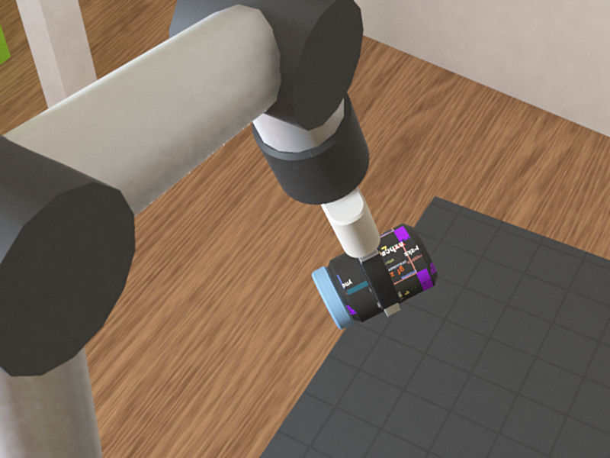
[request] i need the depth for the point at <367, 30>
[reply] About 121.8in.
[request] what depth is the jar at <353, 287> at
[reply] About 29.9in.
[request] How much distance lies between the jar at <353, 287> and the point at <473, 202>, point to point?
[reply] About 72.8in.
